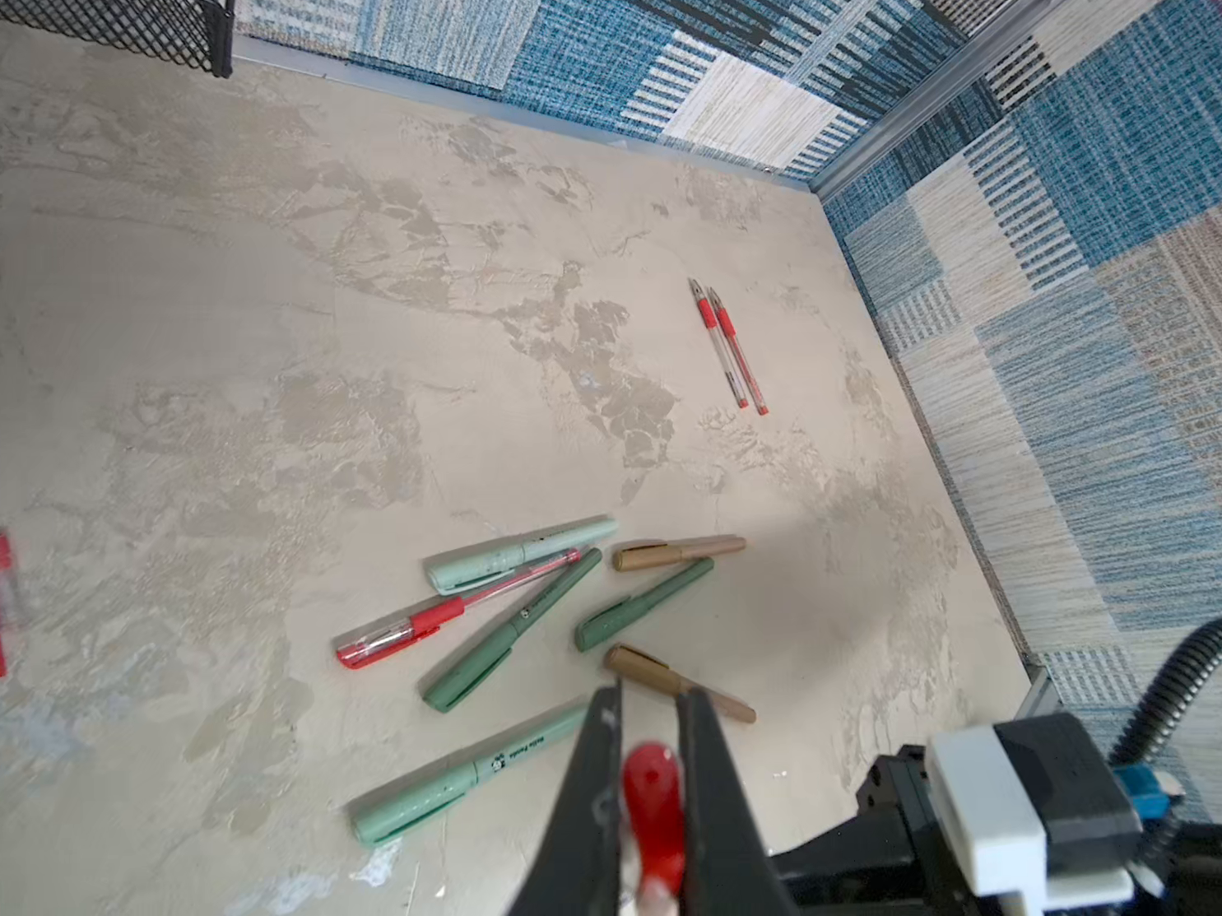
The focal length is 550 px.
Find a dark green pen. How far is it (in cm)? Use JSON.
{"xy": [474, 667], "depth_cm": 31.2}
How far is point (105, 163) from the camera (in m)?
0.30
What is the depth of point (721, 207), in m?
0.68
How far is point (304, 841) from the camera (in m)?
0.25
